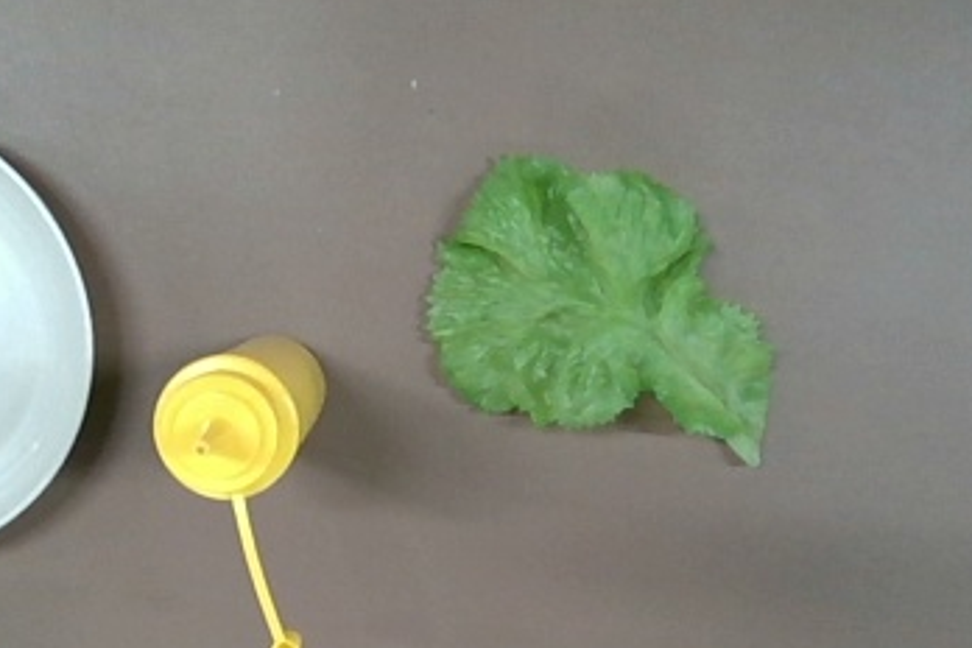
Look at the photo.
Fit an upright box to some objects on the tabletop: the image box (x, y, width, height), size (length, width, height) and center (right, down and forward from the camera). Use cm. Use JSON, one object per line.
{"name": "green lettuce leaf", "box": [427, 156, 347, 308], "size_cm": [15.2, 10.7, 2.7], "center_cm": [5.4, -0.7, 47.7]}

